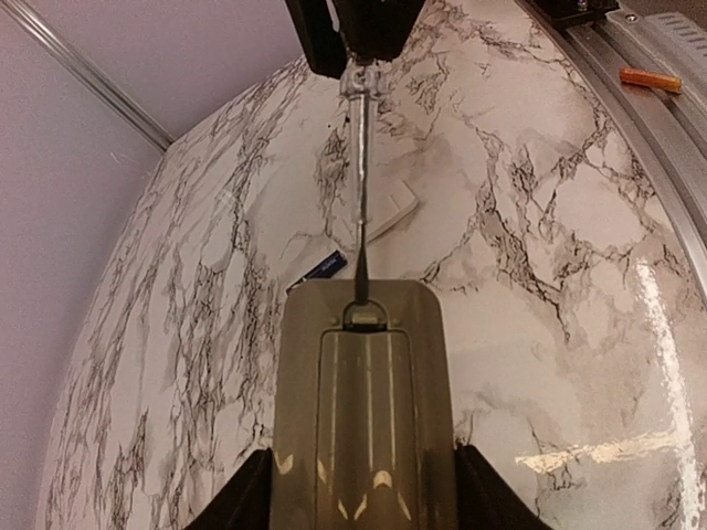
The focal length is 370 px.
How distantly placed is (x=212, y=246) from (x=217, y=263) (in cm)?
3.0

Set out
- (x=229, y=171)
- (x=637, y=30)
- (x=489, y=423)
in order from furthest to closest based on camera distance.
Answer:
(x=229, y=171)
(x=637, y=30)
(x=489, y=423)

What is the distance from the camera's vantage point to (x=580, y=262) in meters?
0.153

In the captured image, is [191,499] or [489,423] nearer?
[489,423]

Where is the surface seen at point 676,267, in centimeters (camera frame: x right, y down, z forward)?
(14.0, -0.2, 12.4)

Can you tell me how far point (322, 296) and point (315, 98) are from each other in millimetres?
363

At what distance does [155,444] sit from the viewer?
24.7 cm

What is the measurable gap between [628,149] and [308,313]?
0.626 ft

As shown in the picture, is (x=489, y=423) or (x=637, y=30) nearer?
(x=489, y=423)

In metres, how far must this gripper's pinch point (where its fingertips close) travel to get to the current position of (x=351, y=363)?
0.030

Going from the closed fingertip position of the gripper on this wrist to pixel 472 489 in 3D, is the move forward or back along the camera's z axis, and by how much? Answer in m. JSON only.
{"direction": "back", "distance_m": 0.019}

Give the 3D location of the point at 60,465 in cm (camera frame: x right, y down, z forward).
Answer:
(-39.0, 25.0, 33.2)

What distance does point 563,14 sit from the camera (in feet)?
0.783

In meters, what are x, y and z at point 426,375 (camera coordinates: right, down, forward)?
(0.018, 0.027, 0.095)

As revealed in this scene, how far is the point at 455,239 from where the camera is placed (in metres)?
0.198

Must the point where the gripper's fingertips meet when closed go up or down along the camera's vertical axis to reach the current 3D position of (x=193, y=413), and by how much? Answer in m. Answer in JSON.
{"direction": "down", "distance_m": 0.049}

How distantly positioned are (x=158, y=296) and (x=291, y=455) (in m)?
0.343

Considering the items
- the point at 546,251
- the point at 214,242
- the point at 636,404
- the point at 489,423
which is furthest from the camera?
the point at 214,242

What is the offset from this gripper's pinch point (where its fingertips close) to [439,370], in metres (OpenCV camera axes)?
(0.020, -0.026, 0.005)

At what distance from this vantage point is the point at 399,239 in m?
0.221

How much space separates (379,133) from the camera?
0.955 feet

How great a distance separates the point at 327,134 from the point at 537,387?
0.940ft

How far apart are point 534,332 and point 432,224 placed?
0.292 feet

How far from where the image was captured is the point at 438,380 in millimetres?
96

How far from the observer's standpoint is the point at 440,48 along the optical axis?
12.59 inches

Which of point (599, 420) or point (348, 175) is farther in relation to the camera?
point (348, 175)

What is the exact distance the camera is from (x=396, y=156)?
263mm
